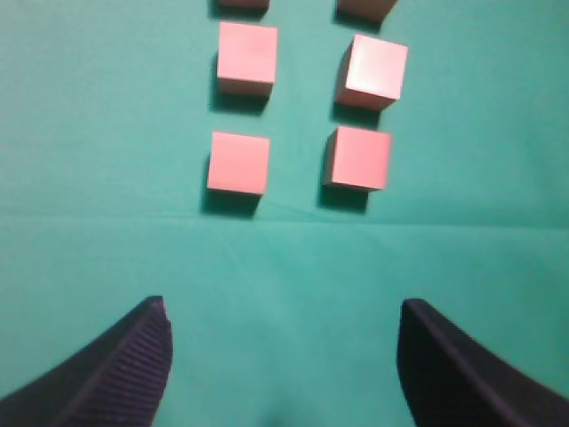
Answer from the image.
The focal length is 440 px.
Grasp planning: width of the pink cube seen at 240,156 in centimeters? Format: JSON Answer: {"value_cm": 3}
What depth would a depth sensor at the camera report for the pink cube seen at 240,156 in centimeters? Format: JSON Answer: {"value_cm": 23}
